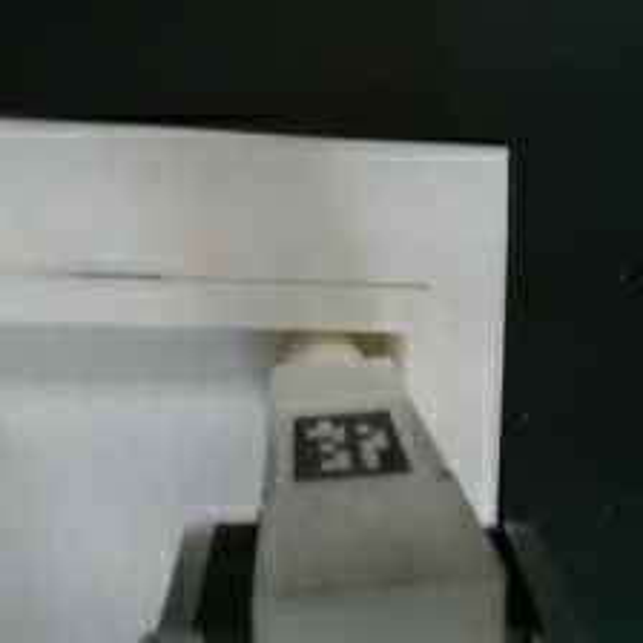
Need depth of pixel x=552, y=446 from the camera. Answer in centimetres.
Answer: 15.9 centimetres
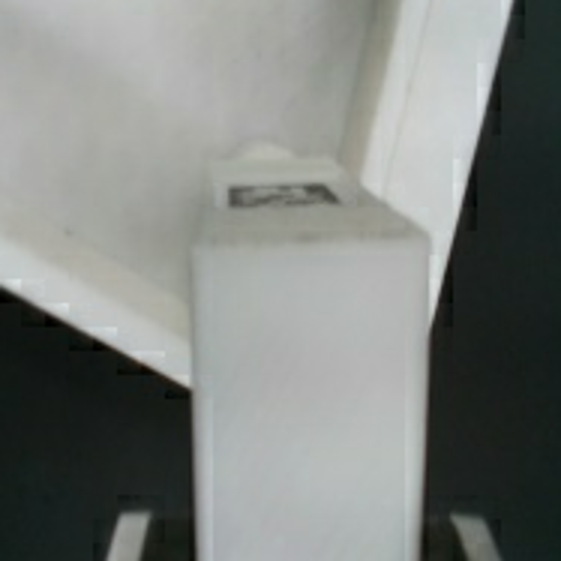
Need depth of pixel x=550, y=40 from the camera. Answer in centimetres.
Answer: 16.0 centimetres
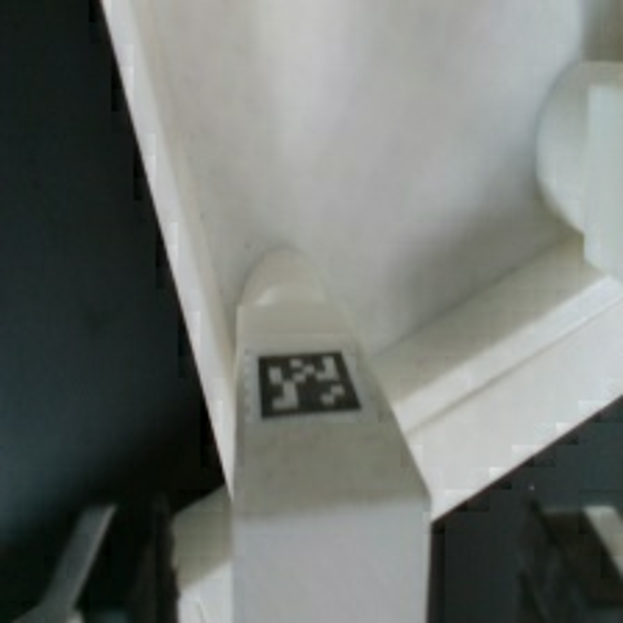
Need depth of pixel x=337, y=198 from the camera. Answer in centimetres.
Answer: 15.6 centimetres
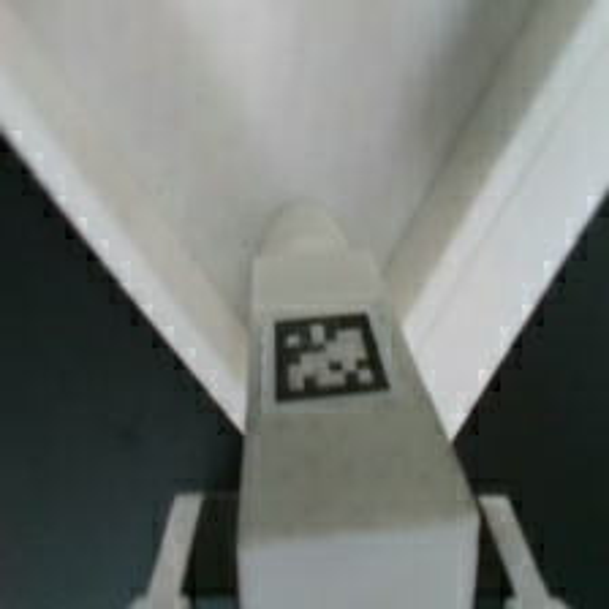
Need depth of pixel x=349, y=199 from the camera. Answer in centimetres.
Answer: 14.0 centimetres
